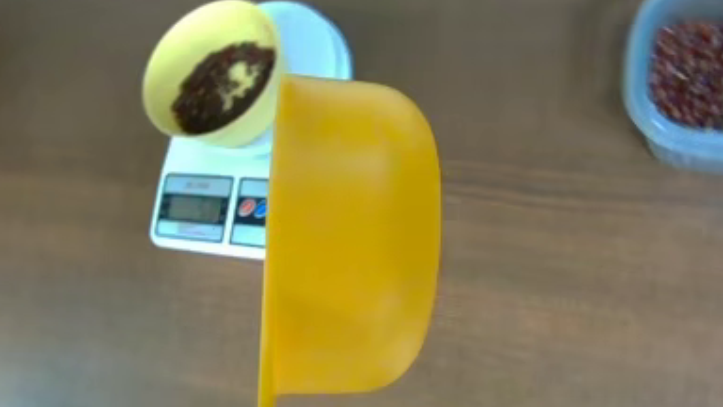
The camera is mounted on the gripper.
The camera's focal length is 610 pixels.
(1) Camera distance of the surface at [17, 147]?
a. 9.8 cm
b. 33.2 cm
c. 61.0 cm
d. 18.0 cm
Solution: c.
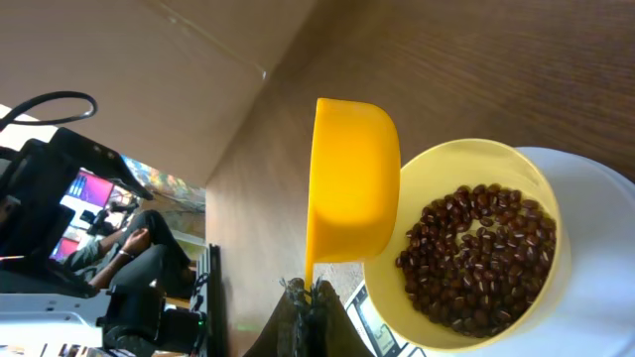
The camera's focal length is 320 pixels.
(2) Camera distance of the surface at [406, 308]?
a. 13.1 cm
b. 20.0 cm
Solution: b.
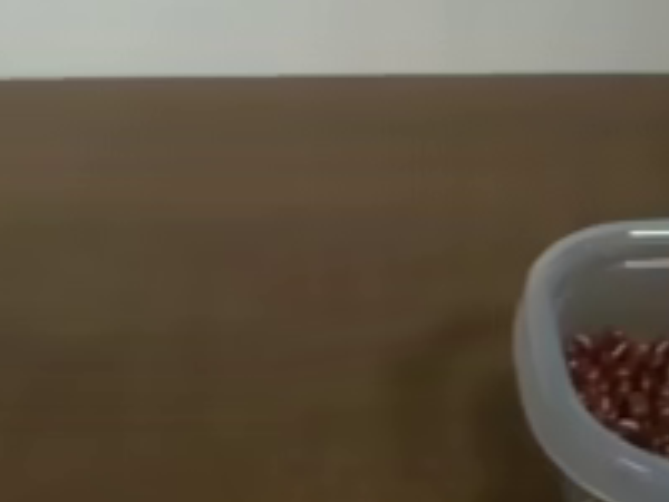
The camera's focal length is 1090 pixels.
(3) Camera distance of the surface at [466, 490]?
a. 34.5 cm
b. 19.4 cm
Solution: a.
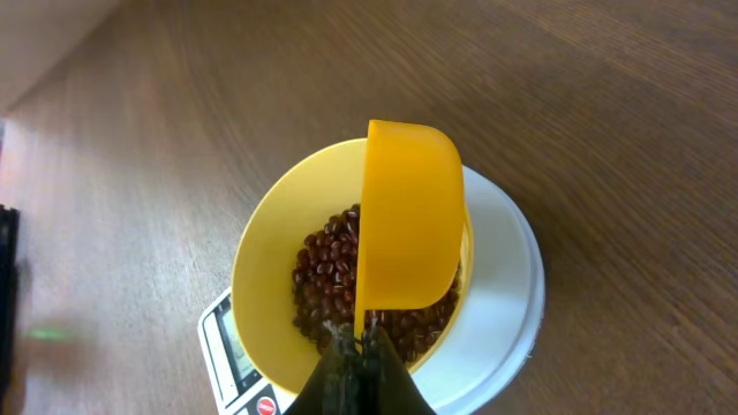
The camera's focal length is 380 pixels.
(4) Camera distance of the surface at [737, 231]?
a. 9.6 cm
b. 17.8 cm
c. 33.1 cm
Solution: b.
